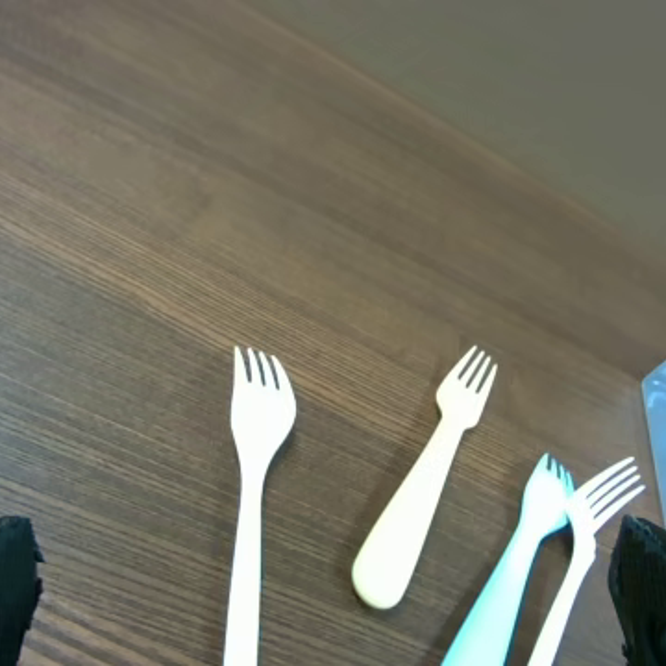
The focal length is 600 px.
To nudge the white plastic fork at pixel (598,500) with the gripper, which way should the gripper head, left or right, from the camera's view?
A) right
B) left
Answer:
A
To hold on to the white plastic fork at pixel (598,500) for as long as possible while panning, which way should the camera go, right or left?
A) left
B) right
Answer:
B
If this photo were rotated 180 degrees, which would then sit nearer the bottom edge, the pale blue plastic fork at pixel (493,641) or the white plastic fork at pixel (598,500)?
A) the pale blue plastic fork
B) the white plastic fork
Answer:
B
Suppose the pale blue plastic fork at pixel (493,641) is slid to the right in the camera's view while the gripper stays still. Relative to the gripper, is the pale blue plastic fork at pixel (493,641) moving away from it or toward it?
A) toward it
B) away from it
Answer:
B
